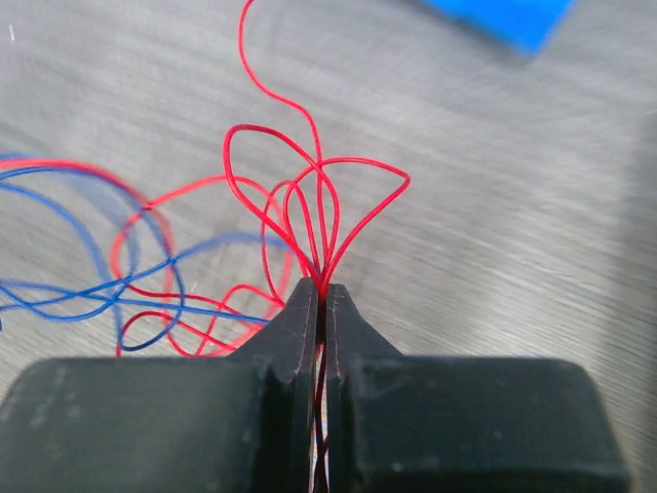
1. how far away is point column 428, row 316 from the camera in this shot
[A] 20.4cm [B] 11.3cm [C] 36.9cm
[A] 20.4cm
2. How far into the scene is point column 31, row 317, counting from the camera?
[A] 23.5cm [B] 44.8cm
[A] 23.5cm
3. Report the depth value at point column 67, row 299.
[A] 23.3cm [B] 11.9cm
[A] 23.3cm
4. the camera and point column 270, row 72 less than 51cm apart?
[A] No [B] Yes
[B] Yes
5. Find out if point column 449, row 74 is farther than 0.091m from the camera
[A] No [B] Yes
[B] Yes
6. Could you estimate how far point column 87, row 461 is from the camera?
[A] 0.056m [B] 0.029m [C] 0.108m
[B] 0.029m
